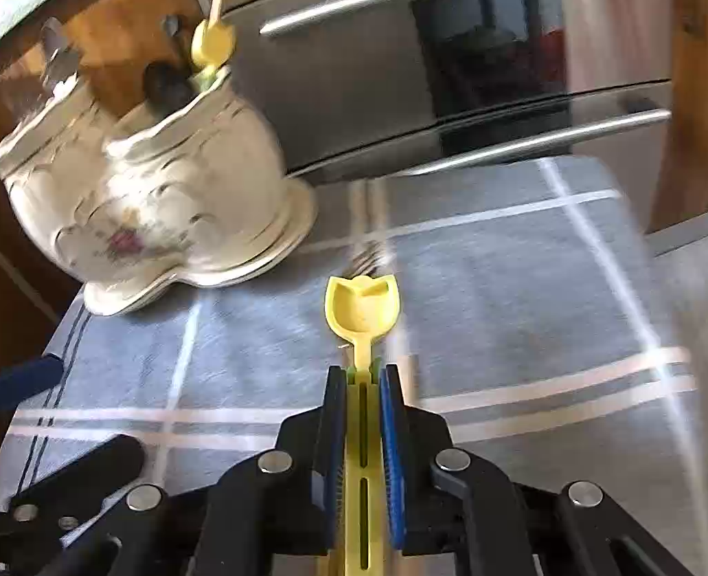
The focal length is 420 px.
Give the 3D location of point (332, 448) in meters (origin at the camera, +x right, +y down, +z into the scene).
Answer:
(-0.004, 0.033, 0.083)

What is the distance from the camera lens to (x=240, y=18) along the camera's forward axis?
0.360 metres

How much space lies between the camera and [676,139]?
1.707ft

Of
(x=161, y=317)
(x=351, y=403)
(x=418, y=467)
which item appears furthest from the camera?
(x=161, y=317)

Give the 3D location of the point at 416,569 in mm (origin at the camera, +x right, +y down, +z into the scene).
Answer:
(23, 106, 132)

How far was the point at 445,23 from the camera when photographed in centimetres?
39.1

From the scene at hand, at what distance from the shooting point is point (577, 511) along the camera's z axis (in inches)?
2.43

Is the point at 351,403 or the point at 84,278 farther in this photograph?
the point at 84,278

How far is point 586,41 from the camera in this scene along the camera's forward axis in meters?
0.409

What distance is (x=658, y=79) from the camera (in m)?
0.444

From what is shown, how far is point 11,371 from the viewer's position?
15.7 centimetres

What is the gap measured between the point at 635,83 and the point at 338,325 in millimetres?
598

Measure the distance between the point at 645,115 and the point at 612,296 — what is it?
44.1cm

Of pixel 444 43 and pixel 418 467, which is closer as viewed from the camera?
pixel 418 467

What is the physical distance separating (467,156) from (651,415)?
0.387 m

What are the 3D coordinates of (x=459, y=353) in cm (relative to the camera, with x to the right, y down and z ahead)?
(4.9, 3.0, 19.0)

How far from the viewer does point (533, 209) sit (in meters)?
0.235

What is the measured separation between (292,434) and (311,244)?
0.627 ft

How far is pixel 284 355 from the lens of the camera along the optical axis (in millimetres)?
219

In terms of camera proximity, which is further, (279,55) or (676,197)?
(676,197)

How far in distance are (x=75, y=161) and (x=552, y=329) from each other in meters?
0.262

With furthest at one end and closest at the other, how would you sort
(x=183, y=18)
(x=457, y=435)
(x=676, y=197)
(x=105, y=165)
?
1. (x=676, y=197)
2. (x=183, y=18)
3. (x=105, y=165)
4. (x=457, y=435)
